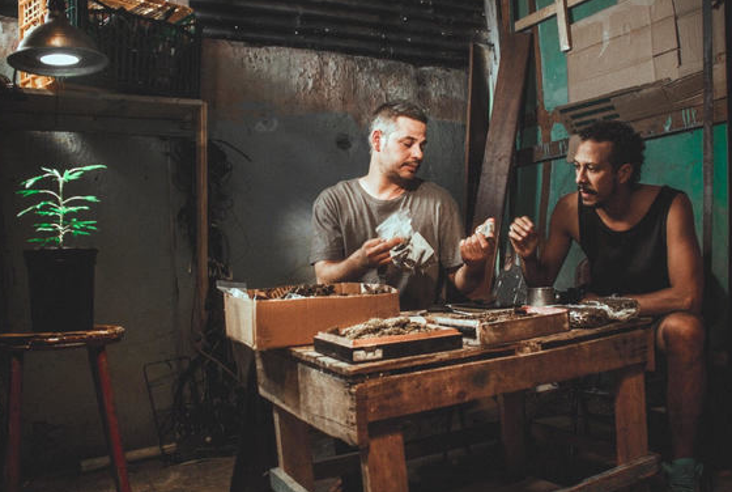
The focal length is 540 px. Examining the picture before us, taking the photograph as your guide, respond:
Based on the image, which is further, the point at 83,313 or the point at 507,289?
the point at 507,289

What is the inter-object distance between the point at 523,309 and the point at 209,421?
95.2 inches

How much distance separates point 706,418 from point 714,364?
56cm

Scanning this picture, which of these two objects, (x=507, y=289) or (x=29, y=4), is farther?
(x=507, y=289)

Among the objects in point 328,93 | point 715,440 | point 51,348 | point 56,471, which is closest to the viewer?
point 51,348

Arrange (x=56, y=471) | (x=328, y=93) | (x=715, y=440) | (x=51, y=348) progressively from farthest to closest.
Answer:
1. (x=328, y=93)
2. (x=56, y=471)
3. (x=715, y=440)
4. (x=51, y=348)

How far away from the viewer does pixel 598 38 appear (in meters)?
3.84

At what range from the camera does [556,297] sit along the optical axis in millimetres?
2276

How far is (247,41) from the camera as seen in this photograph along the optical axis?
3.89 m

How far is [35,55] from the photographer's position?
103 inches

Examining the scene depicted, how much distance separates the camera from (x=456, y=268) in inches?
123

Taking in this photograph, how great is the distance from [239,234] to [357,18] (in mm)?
1923

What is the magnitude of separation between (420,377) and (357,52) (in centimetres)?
330

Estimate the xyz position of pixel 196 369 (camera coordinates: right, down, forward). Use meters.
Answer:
(-1.12, 0.82, 3.60)

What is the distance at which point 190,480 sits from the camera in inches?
120

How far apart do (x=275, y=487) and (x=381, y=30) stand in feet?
11.5

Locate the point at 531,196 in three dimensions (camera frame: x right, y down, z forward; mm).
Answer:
(1352, -401, 4388)

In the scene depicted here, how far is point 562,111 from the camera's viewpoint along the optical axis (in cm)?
410

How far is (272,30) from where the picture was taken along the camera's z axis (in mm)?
3993

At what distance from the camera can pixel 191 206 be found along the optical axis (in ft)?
11.9

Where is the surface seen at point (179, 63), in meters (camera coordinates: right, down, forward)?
(-1.13, -1.11, 3.31)

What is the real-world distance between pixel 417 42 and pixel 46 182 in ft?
9.49

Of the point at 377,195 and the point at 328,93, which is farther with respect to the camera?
the point at 328,93
